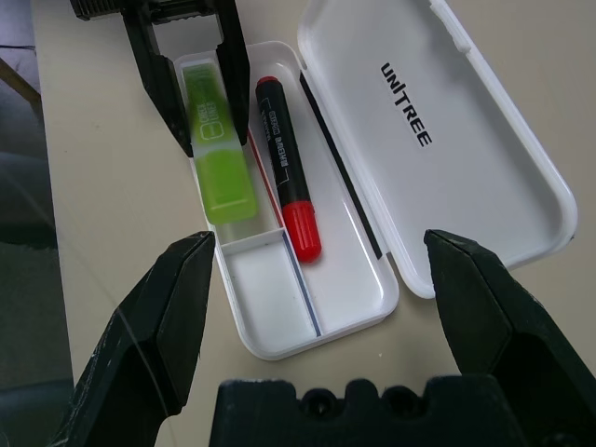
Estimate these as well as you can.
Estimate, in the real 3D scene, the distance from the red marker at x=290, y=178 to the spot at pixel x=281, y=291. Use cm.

around 6.4 cm

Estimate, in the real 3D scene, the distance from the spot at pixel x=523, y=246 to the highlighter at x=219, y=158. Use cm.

around 14.3 cm

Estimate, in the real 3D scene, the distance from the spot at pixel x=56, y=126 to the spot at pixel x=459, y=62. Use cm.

around 23.3 cm

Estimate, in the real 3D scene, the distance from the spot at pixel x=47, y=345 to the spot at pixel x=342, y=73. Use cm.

around 97.3 cm

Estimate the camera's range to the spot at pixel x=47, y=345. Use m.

around 0.871 m

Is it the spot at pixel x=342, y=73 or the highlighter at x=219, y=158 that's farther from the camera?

the spot at pixel x=342, y=73

